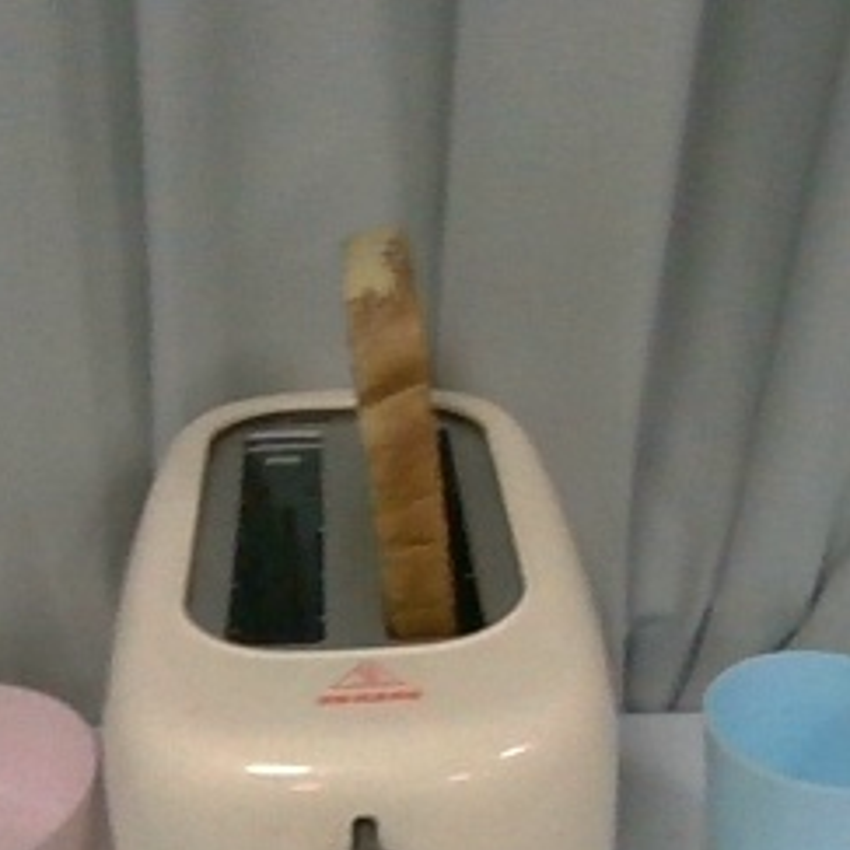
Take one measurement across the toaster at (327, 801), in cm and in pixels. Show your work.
Actual span ≈ 12.1 cm
Edge pixels: (106, 801), (613, 801)
Span in pixels = 613 - 106 = 507 px
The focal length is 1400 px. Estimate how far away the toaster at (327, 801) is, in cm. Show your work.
Distance from the camera = focal length * actual span / span in pixels = 1400 * 12.1 / 507 = 33.4 cm
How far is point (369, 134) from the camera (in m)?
0.435
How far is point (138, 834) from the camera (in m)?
0.328
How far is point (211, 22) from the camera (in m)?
0.410
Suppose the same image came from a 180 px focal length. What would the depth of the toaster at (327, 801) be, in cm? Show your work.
Distance from the camera = focal length * actual span / span in pixels = 180 * 12.1 / 507 = 4.3 cm
